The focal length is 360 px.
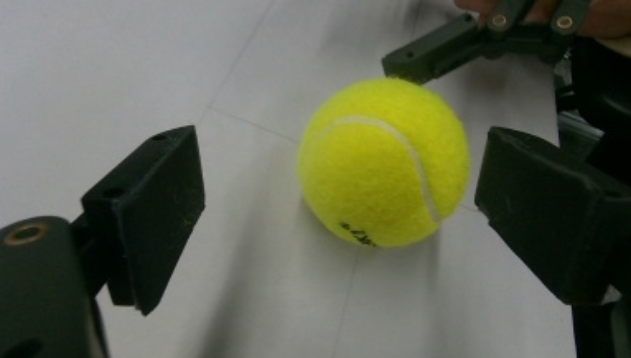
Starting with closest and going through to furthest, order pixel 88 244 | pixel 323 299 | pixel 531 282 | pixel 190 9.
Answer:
pixel 88 244
pixel 323 299
pixel 531 282
pixel 190 9

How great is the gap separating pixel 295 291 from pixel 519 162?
9.8 centimetres

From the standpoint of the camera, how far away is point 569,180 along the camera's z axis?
74mm

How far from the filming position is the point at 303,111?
0.633ft

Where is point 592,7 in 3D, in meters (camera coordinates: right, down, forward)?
(0.164, -0.102, 0.209)

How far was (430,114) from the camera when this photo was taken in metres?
0.121

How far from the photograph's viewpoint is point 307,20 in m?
0.229

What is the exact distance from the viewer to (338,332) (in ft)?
0.472

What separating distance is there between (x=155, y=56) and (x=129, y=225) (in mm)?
147

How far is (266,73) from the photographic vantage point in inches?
7.86

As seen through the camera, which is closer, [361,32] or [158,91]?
[158,91]

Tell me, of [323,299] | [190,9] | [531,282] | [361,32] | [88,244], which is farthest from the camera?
[361,32]

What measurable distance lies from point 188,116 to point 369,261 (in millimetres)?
111

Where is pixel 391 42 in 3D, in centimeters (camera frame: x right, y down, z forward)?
(5.0, -9.1, 23.7)

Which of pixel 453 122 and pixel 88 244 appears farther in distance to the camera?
pixel 453 122

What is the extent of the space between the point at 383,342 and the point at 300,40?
172mm

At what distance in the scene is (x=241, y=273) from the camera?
0.146 m

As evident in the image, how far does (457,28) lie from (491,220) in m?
0.091

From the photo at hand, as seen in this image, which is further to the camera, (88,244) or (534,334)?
(534,334)

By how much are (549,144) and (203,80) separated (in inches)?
6.28

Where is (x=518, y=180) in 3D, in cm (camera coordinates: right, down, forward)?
(5.0, 0.0, 8.8)

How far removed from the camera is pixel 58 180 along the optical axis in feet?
0.483

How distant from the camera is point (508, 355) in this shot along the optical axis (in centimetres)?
15.4
